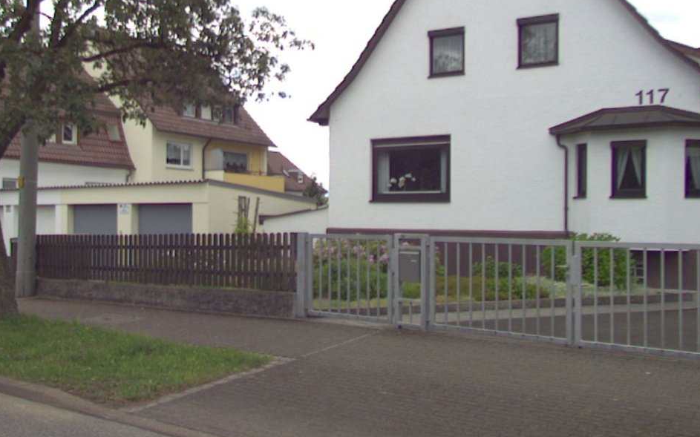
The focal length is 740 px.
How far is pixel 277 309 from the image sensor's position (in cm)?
1050

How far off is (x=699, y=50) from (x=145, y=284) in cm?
1471

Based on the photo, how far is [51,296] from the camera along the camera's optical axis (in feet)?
43.4

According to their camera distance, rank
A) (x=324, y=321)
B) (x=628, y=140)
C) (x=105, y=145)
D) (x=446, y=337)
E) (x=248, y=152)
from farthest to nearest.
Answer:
(x=248, y=152), (x=105, y=145), (x=628, y=140), (x=324, y=321), (x=446, y=337)

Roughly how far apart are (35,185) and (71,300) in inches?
91.9

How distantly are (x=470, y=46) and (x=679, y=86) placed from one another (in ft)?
14.7

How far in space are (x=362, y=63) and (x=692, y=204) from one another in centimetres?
806

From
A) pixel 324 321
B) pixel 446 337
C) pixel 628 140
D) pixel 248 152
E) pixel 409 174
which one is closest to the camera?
pixel 446 337

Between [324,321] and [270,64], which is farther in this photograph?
[324,321]

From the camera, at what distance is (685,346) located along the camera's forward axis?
923 centimetres

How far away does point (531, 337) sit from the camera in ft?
32.2

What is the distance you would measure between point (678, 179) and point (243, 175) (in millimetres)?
28721

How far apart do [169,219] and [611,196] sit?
10948 mm

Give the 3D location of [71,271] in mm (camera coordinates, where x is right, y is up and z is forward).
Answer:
(-5094, -961, 12996)

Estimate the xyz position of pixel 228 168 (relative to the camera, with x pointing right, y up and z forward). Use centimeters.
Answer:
(-759, 301, 4546)

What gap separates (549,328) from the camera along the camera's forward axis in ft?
35.2

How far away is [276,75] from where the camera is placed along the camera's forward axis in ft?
33.1

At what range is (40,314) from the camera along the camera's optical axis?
36.8 ft

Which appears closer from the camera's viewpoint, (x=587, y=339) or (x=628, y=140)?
(x=587, y=339)

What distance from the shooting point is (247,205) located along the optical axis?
1860cm

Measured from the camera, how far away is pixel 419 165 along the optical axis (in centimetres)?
2272

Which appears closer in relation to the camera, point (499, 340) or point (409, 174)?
point (499, 340)

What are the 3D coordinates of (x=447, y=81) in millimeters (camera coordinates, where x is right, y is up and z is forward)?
(2316, 3280, 18953)
